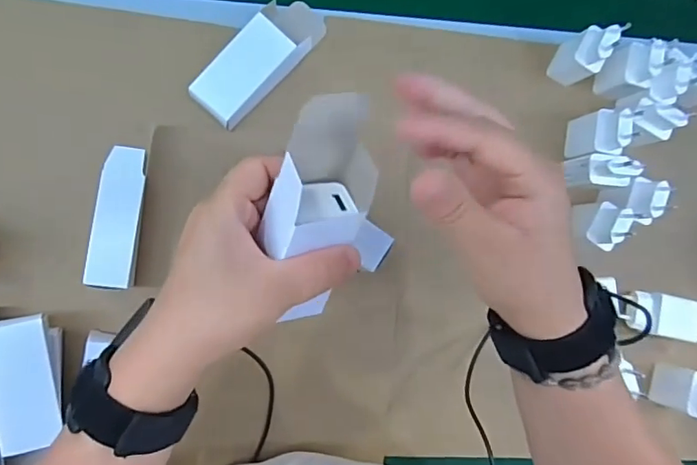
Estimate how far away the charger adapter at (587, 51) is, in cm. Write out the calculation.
Opposite edges: (546, 75), (628, 25)
Actual size ~ 8.9 cm
Size in pixels = sqrt((628 - 546)**2 + (75 - 25)**2) = 96 px
Focal length ~ 520 px
Depth = focal length * actual size / size in pixels = 520 * 8.9 / 96 = 48.2 cm
